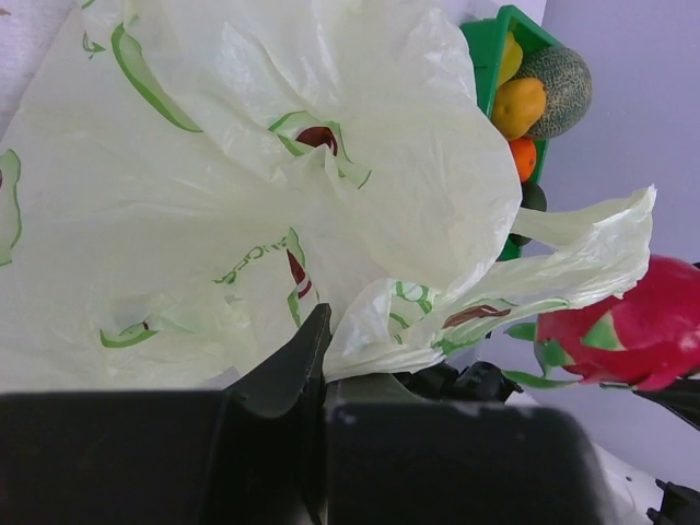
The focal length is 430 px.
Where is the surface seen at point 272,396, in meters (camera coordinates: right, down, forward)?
(-0.013, 0.022, 0.074)

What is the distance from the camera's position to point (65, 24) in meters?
0.224

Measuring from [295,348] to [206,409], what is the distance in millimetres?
70

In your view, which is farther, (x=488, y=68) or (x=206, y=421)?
(x=488, y=68)

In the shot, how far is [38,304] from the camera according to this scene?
0.261 metres

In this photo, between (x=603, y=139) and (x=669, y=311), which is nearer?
(x=669, y=311)

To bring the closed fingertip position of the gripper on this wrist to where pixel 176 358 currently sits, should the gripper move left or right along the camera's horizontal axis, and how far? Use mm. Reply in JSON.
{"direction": "left", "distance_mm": 117}

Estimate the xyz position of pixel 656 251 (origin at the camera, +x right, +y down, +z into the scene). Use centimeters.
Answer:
(50.3, -2.7, 69.1)

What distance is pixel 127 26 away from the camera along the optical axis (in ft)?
0.750

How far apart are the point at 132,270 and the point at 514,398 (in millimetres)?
502

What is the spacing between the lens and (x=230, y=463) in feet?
0.130

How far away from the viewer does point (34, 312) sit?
0.261 metres

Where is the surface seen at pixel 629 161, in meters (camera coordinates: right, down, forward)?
(0.460, -0.173, 0.694)

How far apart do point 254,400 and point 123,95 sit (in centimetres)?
24.8

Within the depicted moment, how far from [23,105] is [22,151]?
1.02 inches

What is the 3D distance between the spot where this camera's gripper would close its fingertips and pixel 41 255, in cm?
21.0

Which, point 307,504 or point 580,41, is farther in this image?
point 580,41

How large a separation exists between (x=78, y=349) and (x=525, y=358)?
80.5 centimetres

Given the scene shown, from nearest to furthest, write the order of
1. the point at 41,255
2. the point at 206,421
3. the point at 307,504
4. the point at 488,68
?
the point at 206,421 < the point at 307,504 < the point at 41,255 < the point at 488,68

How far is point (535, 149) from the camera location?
2.129 feet

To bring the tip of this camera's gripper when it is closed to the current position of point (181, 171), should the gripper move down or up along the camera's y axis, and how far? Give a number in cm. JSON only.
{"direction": "up", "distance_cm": 7.8}

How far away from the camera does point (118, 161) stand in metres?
0.268

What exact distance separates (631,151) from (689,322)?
0.531 metres

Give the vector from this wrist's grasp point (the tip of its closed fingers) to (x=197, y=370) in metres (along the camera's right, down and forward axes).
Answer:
(-0.103, 0.056, 0.157)

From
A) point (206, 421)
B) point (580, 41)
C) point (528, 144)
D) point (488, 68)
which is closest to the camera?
point (206, 421)

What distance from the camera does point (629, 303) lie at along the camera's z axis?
0.287 m

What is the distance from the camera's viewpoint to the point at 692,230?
25.92 inches
